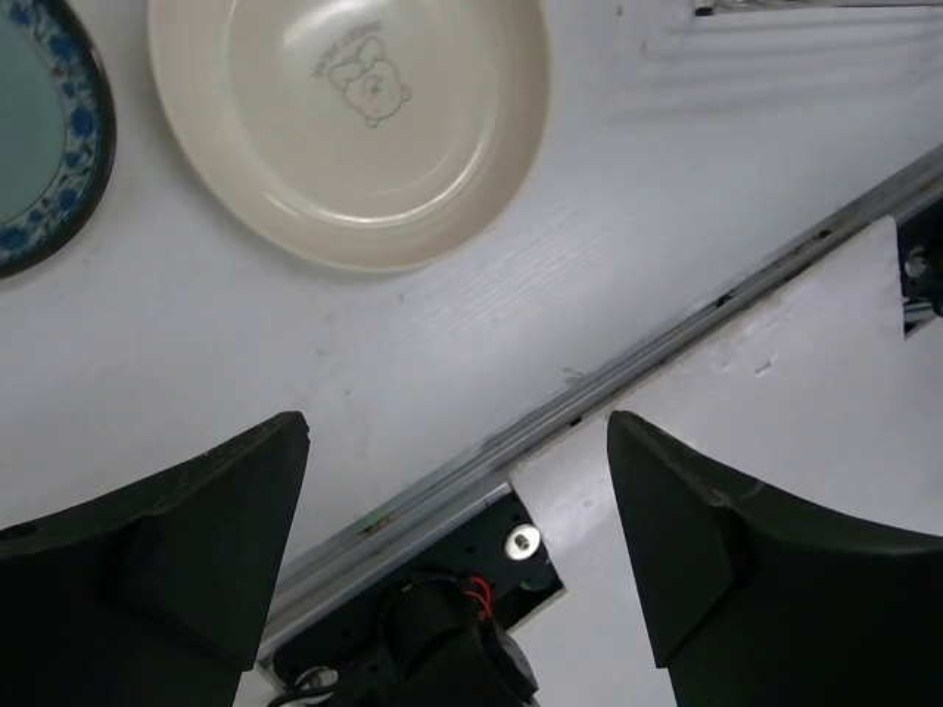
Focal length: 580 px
Turning the camera which way, left or right, would succeed in moving the teal plate at pixel 56,106 toward the centre of the frame?
Answer: Left
After a top-bottom mirror of this image, would the part of the teal plate at pixel 56,106 sit in the left or right half?
Answer: Left
